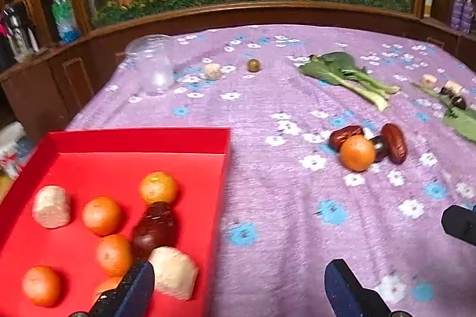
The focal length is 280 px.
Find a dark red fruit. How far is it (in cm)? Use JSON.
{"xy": [153, 230], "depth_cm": 19.4}
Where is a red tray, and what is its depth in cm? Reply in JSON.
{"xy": [134, 142], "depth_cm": 28.7}
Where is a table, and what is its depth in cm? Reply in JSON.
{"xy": [284, 245], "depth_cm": 21.2}
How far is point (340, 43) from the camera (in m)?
0.55
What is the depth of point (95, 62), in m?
1.23
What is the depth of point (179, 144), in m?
0.29
